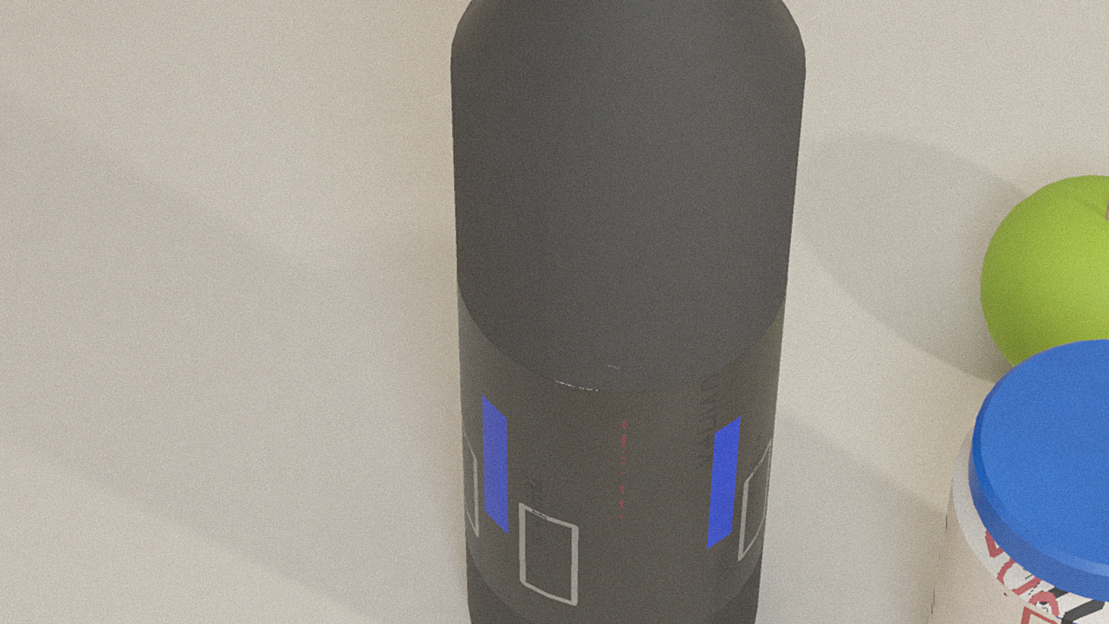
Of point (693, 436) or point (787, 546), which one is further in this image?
point (787, 546)

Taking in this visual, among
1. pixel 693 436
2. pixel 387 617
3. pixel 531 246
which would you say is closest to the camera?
pixel 531 246

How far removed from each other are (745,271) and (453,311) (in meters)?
0.251

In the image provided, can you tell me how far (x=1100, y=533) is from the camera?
0.817 metres

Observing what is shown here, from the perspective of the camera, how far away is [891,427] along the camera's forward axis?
39.81 inches

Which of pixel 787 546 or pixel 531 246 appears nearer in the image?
pixel 531 246

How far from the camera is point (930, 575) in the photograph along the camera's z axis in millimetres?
975

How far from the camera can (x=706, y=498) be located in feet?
2.852

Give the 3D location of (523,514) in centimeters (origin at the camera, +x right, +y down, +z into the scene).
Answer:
(-0.8, 5.5, 87.8)

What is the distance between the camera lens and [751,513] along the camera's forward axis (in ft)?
2.949

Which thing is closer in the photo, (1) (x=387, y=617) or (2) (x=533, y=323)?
(2) (x=533, y=323)

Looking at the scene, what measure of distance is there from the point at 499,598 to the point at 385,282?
16.2cm

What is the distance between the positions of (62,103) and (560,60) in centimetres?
38.5

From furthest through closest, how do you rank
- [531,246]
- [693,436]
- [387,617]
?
[387,617] → [693,436] → [531,246]

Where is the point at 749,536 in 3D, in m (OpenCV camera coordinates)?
(0.055, 0.063, 0.907)

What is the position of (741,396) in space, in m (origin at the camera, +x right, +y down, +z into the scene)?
(0.049, 0.022, 0.845)

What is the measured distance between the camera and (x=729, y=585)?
2.996ft

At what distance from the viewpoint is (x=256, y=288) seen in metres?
1.047

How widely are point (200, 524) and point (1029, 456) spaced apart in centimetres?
28.0

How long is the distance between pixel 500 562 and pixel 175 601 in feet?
0.387

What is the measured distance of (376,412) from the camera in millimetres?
1014

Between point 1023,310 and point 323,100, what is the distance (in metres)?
0.263

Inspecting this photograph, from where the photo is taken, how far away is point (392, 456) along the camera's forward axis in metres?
1.003
